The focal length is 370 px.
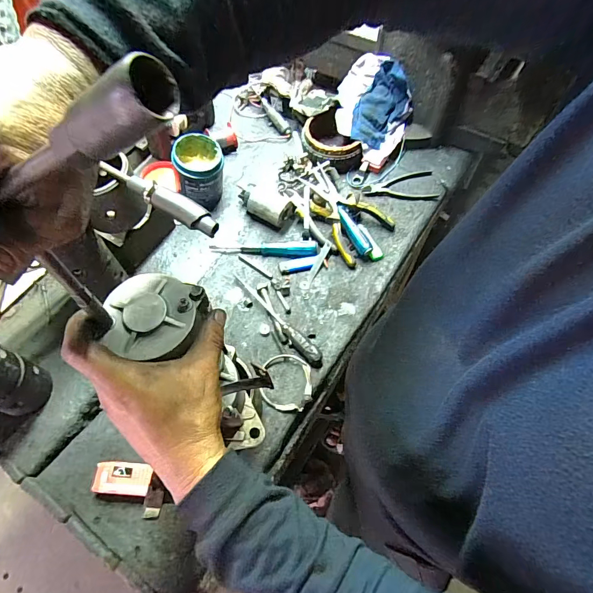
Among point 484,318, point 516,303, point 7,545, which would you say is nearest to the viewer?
point 516,303

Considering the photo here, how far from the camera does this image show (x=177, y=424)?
267 mm

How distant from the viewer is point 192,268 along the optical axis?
0.665 meters

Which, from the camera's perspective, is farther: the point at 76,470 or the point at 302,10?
the point at 76,470

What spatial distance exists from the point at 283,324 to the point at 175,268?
0.751 ft

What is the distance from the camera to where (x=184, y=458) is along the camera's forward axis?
0.262m

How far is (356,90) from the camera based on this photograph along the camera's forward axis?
76.3cm

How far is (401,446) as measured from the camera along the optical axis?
1.017 ft

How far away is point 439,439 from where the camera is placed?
0.278m

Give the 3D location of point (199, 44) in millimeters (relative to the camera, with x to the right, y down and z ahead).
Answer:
(-58, -147, 221)

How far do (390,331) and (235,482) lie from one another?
7.71 inches

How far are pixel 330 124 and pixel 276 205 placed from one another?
229 millimetres

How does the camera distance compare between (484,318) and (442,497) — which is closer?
(484,318)

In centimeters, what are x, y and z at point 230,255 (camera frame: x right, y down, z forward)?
(-12.6, -7.4, 68.3)

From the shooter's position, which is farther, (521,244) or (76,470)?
(76,470)

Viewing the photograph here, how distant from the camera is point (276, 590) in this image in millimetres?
234

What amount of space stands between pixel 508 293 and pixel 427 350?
93mm

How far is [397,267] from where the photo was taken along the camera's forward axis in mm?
692

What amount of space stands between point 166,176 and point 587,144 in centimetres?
60.6

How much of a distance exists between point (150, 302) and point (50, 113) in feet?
0.496

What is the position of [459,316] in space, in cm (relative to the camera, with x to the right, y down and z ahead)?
(12.5, 1.7, 28.8)

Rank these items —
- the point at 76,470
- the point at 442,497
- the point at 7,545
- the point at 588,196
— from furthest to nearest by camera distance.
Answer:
the point at 7,545
the point at 76,470
the point at 442,497
the point at 588,196

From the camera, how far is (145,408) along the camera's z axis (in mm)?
262
